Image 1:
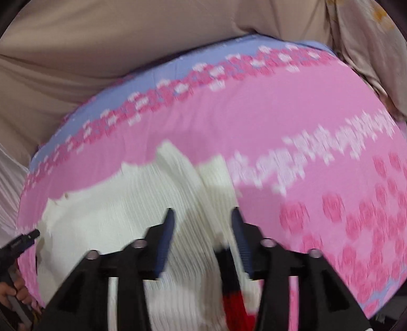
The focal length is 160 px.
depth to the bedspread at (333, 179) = 16.7 cm
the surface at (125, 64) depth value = 45.1 cm
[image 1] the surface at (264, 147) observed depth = 21.6 cm
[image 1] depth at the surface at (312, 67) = 28.6 cm
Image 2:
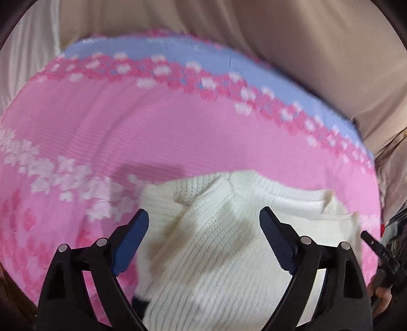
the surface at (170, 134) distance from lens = 22.1 cm
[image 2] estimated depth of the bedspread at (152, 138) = 21.0 cm
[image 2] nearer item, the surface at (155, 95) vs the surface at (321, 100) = the surface at (155, 95)
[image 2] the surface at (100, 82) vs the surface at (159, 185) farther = the surface at (100, 82)
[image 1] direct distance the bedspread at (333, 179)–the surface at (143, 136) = 32.3 cm
